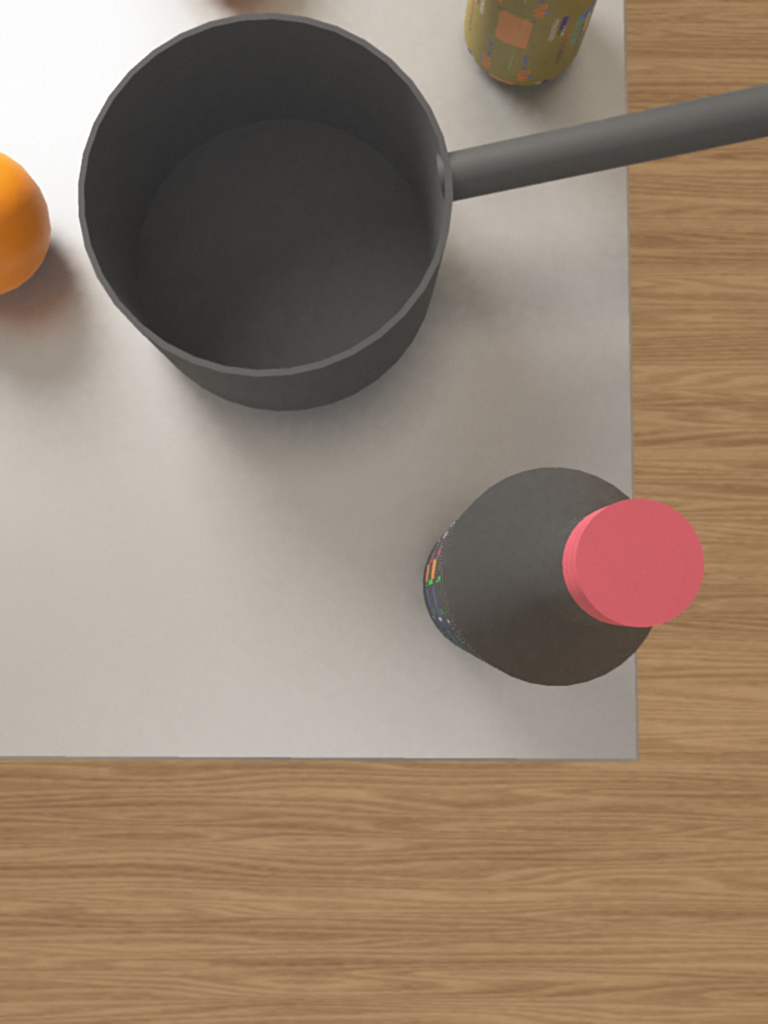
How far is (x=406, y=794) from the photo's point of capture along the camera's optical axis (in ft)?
3.672

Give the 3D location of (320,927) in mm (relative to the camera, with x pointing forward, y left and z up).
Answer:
(1106, 70, -456)

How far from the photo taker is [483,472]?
21.27 inches

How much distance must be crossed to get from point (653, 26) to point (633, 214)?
0.233m

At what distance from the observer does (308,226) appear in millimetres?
548

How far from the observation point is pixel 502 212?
553 millimetres

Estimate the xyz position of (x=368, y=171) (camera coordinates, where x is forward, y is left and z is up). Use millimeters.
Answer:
(551, 8, 186)

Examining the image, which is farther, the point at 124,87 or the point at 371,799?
the point at 371,799

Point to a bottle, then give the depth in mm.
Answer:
(560, 575), 259 mm

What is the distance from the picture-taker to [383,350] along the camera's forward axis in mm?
483

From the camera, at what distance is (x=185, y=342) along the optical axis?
542 millimetres

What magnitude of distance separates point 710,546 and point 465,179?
2.585 ft

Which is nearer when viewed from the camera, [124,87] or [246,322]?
[124,87]

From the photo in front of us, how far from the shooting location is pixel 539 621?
0.305m

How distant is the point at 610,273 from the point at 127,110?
263 millimetres

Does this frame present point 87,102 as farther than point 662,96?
No

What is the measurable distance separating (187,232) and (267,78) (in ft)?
0.297

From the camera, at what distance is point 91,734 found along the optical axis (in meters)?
0.527
